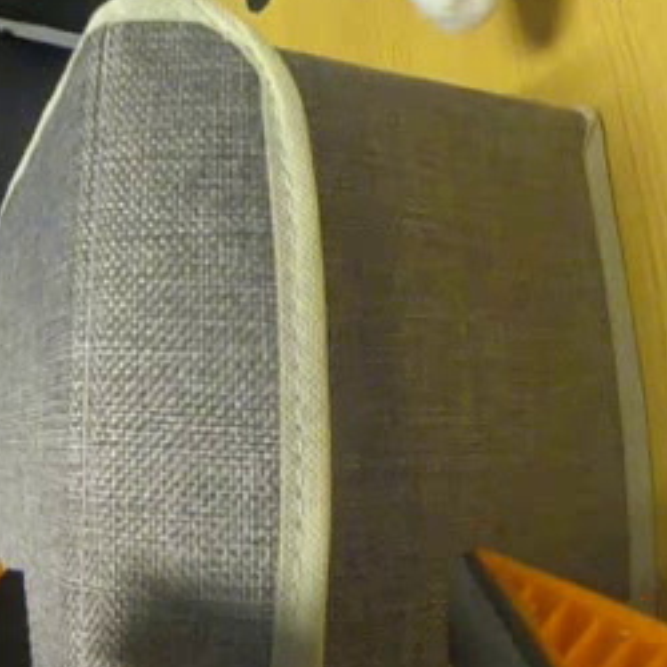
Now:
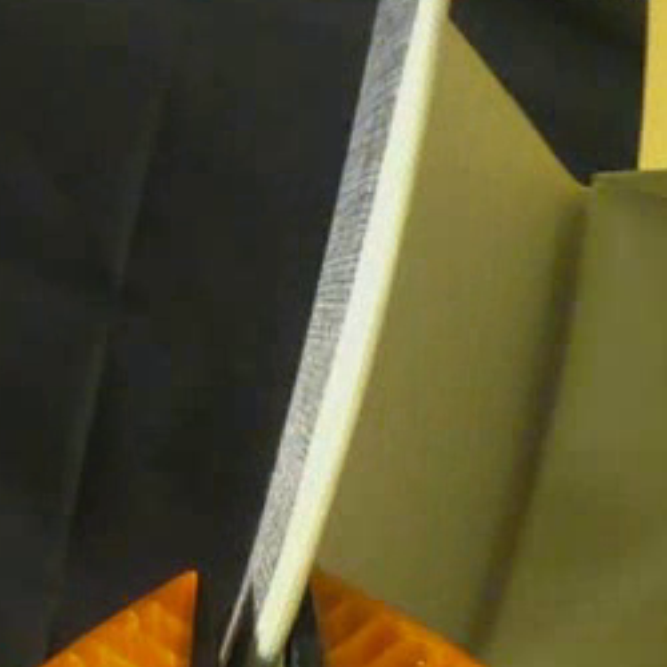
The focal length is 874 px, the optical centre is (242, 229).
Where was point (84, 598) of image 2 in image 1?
out of view
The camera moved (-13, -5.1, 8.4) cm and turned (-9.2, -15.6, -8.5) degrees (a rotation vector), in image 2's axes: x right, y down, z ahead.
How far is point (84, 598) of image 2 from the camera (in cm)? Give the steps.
In image 1: out of view, so can't triangulate
Estimated depth ≈ 81.8 cm
